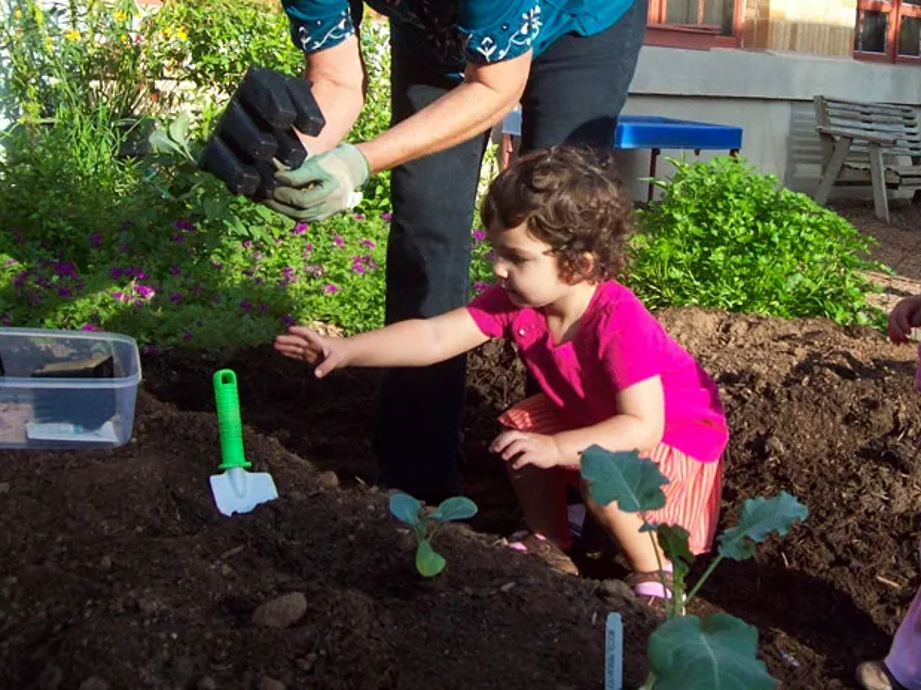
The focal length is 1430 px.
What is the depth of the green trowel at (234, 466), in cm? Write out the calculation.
Opposite edges: (214, 373), (263, 505)
Real size ≈ 28.0 cm
Size in pixels = sqrt((263 - 214)^2 + (505 - 373)^2) = 141 px
Depth = focal length * real size / size in pixels = 1430 * 28.0 / 141 = 284.0 cm
